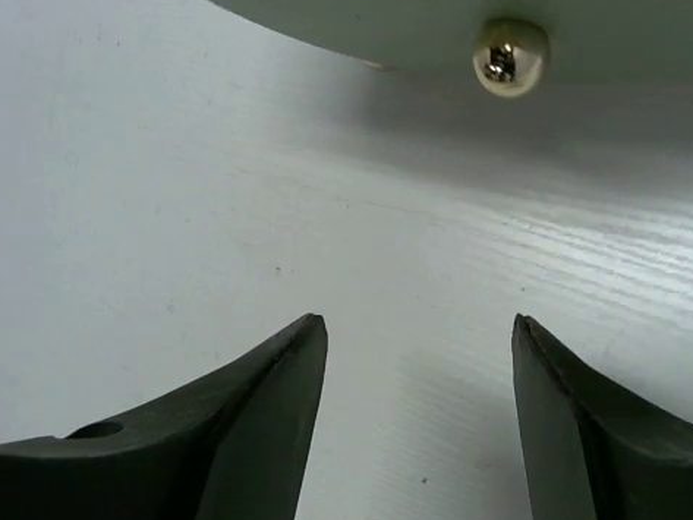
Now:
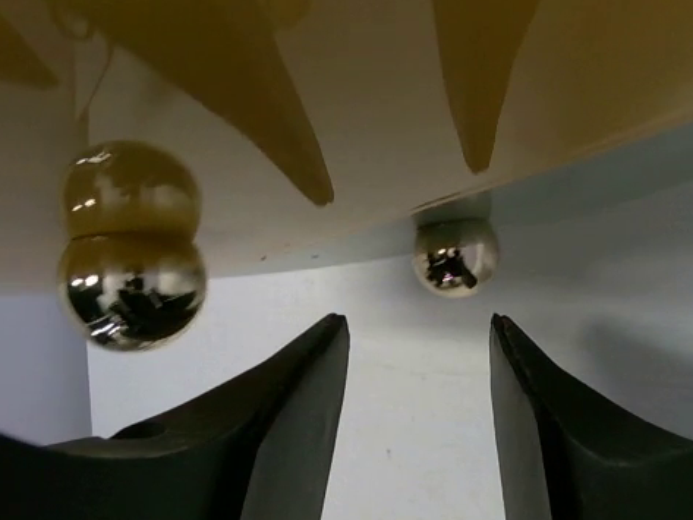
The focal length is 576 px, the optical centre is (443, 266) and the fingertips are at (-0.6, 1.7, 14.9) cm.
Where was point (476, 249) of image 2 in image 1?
[534, 57]
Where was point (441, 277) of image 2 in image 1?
[495, 69]
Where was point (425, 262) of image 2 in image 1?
[487, 56]
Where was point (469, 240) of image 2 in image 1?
[531, 46]
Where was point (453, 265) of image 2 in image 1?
[509, 62]
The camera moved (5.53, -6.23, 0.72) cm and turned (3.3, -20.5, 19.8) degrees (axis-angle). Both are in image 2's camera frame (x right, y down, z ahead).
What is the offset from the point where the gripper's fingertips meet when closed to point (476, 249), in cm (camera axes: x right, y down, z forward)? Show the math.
In image 1: (534, 57)
Lens distortion: small
With the camera's turn undone = (534, 57) rotated by (-3.3, 20.5, -19.8) degrees = (677, 17)
Disparity in y = 17 - 249 = -232 px
Pixels from centre = 17 - 266 = -249 px
Depth = (focal length * move down - pixels from centre * move ahead) / disparity = (576 * (-6.23) - (-249) * 0.72) / (-232) = (-3588.48 - (-179.28)) / (-232) = -3409.2 / (-232) = 14.7 cm
Right of the camera = (x - centre x) * depth / focal length = (476 - 443) * 14.7 / 576 = 0.8 cm
Down from the camera = (y - centre y) * depth / focal length = (249 - 266) * 14.7 / 576 = -0.4 cm
From the fingertips = (right, down, depth) - fingertips = (0.8, -0.4, 14.7) - (-0.6, 1.7, 14.9) = (1.4, -2.1, -0.2) cm
Between the fingers? maybe
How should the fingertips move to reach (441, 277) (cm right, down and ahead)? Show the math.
In image 1: (495, 69)
Lens distortion: small
With the camera's turn undone = (495, 69) rotated by (-3.3, 20.5, -19.8) degrees = (639, 48)
Disparity in y = 48 - 277 = -229 px
Pixels from centre = 48 - 266 = -218 px
Depth = (focal length * move down - pixels from centre * move ahead) / disparity = (576 * (-6.23) - (-218) * 0.72) / (-229) = (-3588.48 - (-156.96)) / (-229) = -3431.52 / (-229) = 15.0 cm
Right of the camera = (x - centre x) * depth / focal length = (441 - 443) * 15.0 / 576 = -0.1 cm
Down from the camera = (y - centre y) * depth / focal length = (277 - 266) * 15.0 / 576 = 0.3 cm
From the fingertips = (right, down, depth) - fingertips = (-0.1, 0.3, 15.0) - (-0.6, 1.7, 14.9) = (0.5, -1.4, 0.1) cm
Between the fingers? maybe
